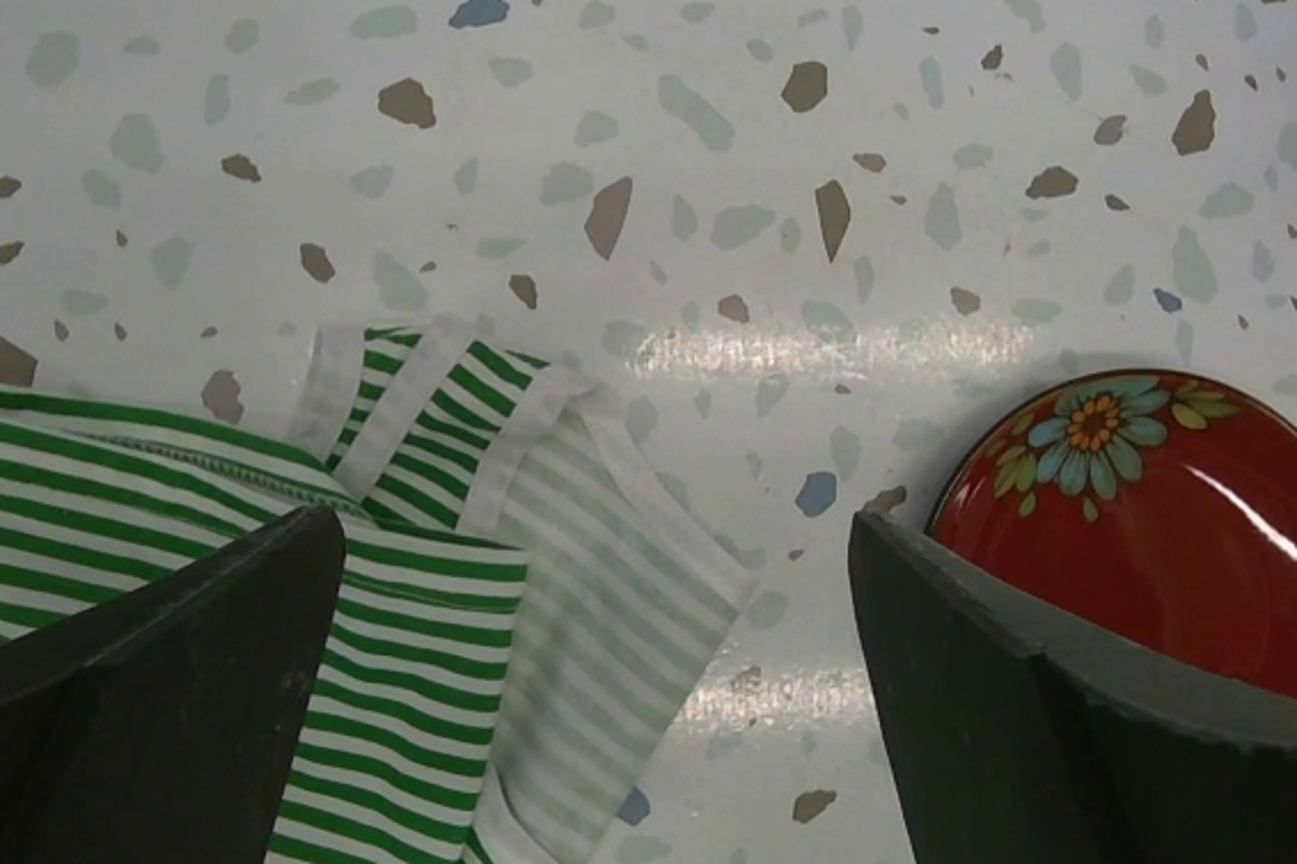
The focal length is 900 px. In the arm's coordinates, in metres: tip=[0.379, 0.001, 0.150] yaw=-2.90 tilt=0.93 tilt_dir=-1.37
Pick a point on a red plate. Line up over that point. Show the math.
Red plate: at (1156, 503)
Where the gripper would land: (582, 495)
Error right in the image ~ 0.189 m
Error up in the image ~ -0.002 m
Image right, in the arm's axes = (cos(yaw), sin(yaw)) = (cos(-2.90), sin(-2.90)) = (-0.971, -0.239)
Image up, in the arm's axes = (-sin(yaw), cos(yaw)) = (0.239, -0.971)
Move = error right * image right + error up * image up = 0.189 * (-0.971, -0.239) + (-0.002) * (0.239, -0.971) = (-0.184, -0.043) m
New position = tip + move = (0.379, 0.001) + (-0.184, -0.043) = (0.195, -0.042) m
Distance to move = sqrt((-0.184)**2 + (-0.043)**2) = 0.189 m
Lined up to begin with (within 0.02 m)? 0.189 >= 0.02, so no
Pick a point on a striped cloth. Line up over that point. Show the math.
Striped cloth: at (457, 789)
Where the gripper would land: (582, 495)
Error right in the image ~ -0.035 m
Error up in the image ~ -0.084 m
Image right, in the arm's axes = (cos(yaw), sin(yaw)) = (cos(-2.90), sin(-2.90)) = (-0.971, -0.239)
Image up, in the arm's axes = (-sin(yaw), cos(yaw)) = (0.239, -0.971)
Move = error right * image right + error up * image up = -0.035 * (-0.971, -0.239) + (-0.084) * (0.239, -0.971) = (0.014, 0.090) m
New position = tip + move = (0.379, 0.001) + (0.014, 0.090) = (0.393, 0.091) m
Distance to move = sqrt(0.014**2 + 0.090**2) = 0.091 m
Lined up to begin with (within 0.02 m)? 0.091 >= 0.02, so no
